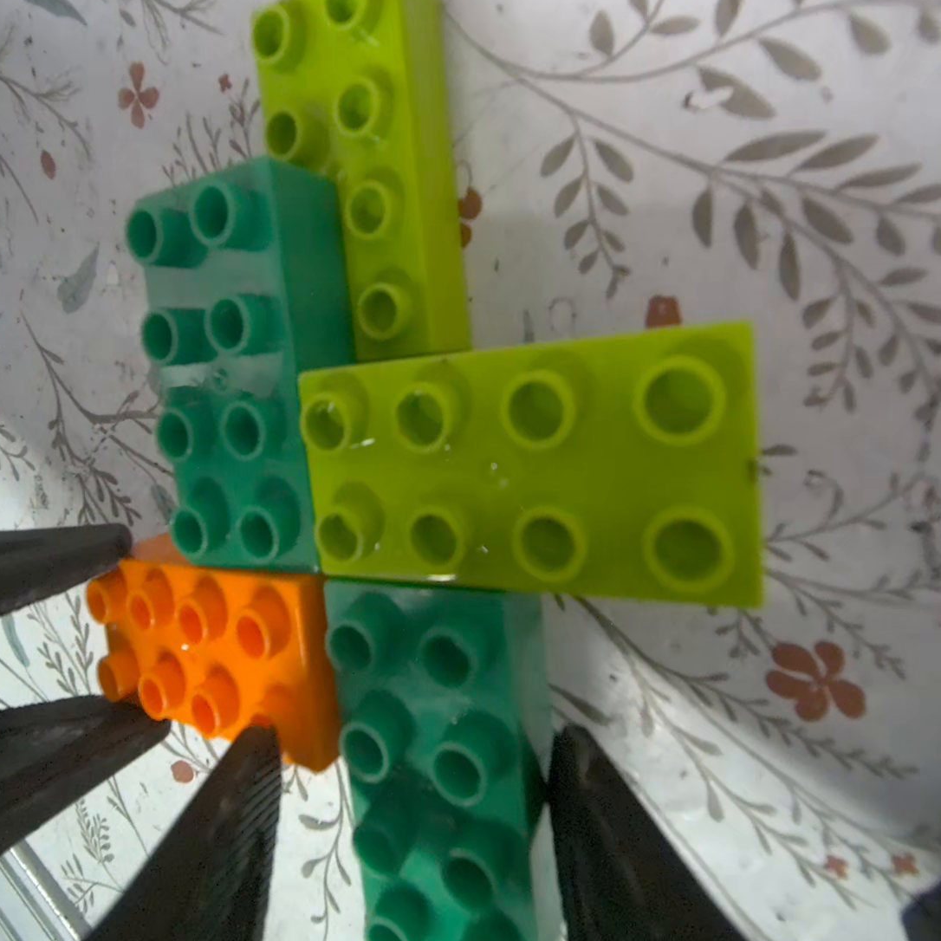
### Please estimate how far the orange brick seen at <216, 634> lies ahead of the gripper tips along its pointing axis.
About 0.016 m, forward only.

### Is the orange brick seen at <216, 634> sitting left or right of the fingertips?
Should be left.

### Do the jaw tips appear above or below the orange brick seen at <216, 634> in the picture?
In the picture, the jaw tips are below the orange brick seen at <216, 634>.

